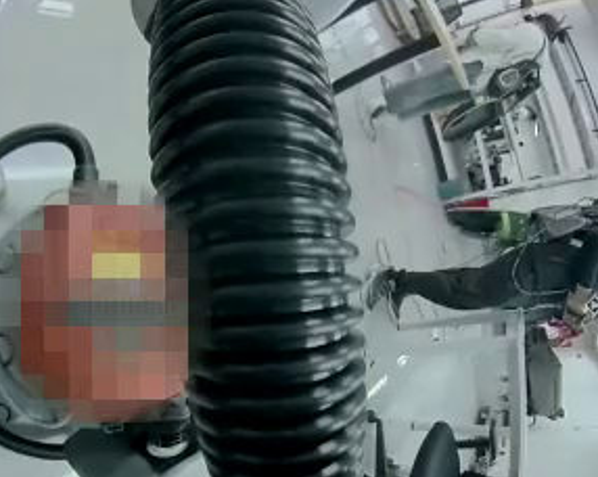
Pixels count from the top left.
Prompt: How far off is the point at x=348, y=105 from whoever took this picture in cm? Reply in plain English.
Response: From the lens, the point at x=348, y=105 is about 219.3 centimeters away.

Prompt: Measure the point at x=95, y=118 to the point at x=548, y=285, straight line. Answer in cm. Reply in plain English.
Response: The direct distance between the point at x=95, y=118 and the point at x=548, y=285 works out to 171.6 centimeters.

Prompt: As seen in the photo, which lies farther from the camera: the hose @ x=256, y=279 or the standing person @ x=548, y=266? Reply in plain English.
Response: Between the hose @ x=256, y=279 and the standing person @ x=548, y=266, the object deeper in the scene is the standing person.

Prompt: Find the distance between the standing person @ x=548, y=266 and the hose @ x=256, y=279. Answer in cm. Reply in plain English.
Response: Measured point to point, the standing person @ x=548, y=266 and the hose @ x=256, y=279 are 151.9 centimeters apart.

